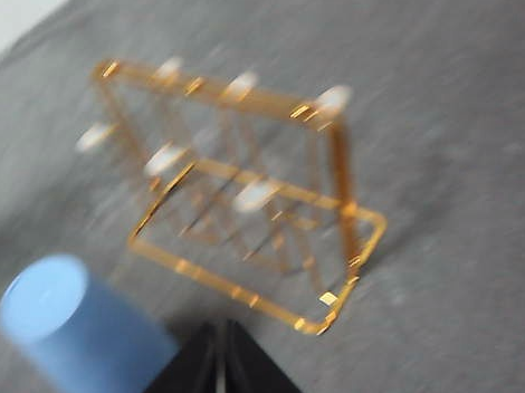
required lateral move for the cupholder at (343,185) - Right.
fingertips to the cupholder at (343,185) along approach axis - 8.8 inches.
